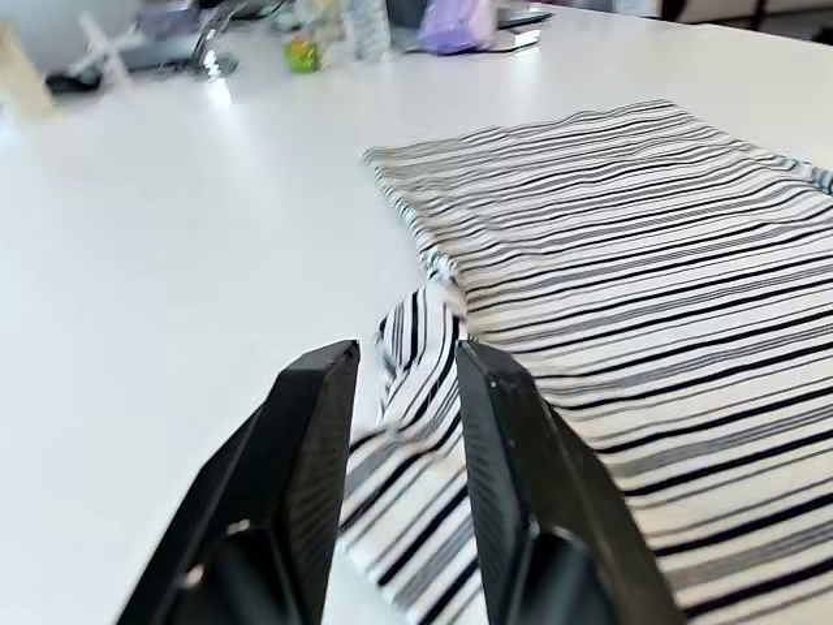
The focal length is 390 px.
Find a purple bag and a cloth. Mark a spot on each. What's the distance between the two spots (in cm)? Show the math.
Purple bag: pixel (456, 25), depth: about 64.5 cm
Cloth: pixel (641, 253), depth: about 24.0 cm
Gap in the image plane: about 46.3 cm
Depth gap = 64.5 - 24.0 = 40.5 cm
Distance = sqrt(gap in the image plane^2 + depth gap^2) = sqrt(46.3^2 + 40.5^2) = 61.5 cm
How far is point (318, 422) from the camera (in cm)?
6.7
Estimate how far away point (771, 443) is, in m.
0.150
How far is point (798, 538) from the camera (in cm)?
12.8
